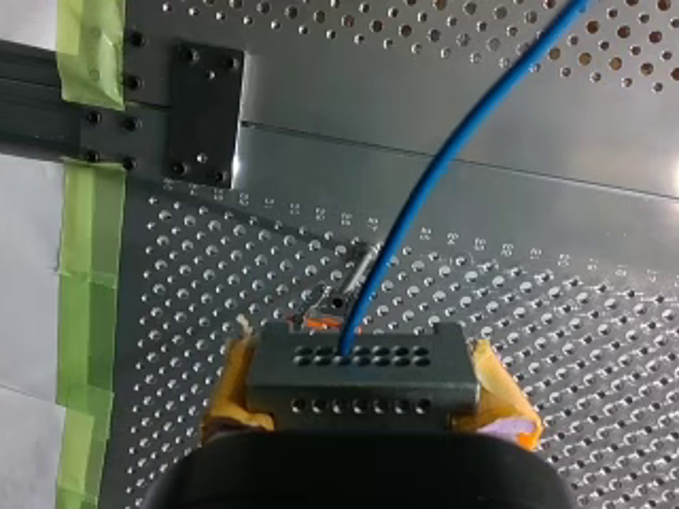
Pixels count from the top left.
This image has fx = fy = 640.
the spot at (629, 429) camera depth (cm):
47.5
the spot at (660, 234) z-depth (cm):
44.0
the spot at (556, 287) camera depth (cm):
46.2
lens-to-spot at (66, 181) distance (cm):
50.8
distance camera to the spot at (567, 476) (cm):
49.2
